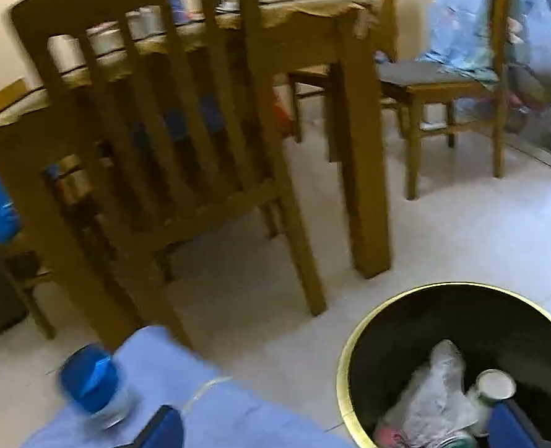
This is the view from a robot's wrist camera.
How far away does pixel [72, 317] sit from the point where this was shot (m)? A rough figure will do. 1.28
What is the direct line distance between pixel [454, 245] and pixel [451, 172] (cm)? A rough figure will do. 52
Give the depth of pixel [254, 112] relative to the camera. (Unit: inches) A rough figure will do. 29
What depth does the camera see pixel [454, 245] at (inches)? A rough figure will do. 43
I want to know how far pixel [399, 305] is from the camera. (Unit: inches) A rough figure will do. 16
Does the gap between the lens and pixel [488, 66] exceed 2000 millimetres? no
